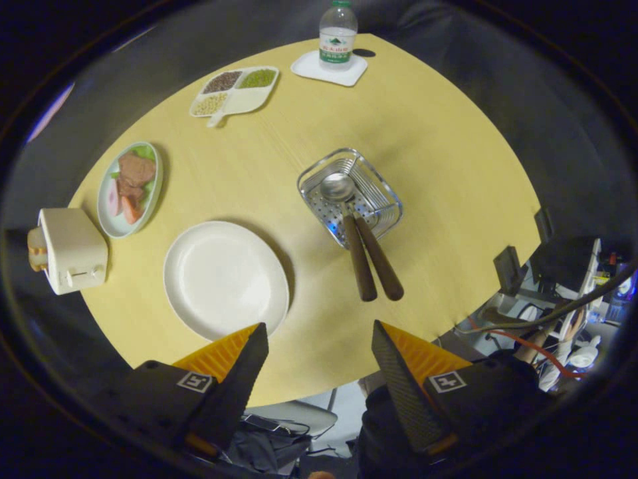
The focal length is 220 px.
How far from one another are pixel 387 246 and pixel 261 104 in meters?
0.342

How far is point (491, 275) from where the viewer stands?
289 mm

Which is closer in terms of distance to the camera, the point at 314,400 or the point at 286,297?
the point at 286,297

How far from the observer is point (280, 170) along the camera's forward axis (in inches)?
12.01

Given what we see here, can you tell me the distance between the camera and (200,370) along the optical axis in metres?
0.073

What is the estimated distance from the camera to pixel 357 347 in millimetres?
299

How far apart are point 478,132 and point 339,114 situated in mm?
280

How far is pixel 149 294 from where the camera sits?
30.7 centimetres

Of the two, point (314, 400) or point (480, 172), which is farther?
point (314, 400)

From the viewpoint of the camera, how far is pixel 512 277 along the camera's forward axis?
0.279 m

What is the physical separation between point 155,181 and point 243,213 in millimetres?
175

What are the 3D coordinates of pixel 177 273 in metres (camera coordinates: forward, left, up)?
(0.289, 0.225, -0.058)

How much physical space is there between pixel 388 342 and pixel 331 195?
22.4cm

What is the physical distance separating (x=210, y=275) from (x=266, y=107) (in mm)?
335

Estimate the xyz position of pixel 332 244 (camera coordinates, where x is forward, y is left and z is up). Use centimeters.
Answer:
(30.2, -1.9, -0.8)

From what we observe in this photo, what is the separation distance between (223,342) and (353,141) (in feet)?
1.090

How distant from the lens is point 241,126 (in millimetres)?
308

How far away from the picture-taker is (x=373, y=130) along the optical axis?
30.3 centimetres

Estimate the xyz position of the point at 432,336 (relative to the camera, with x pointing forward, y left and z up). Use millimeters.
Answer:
(293, -189, -185)

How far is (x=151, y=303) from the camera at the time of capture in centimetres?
30.7
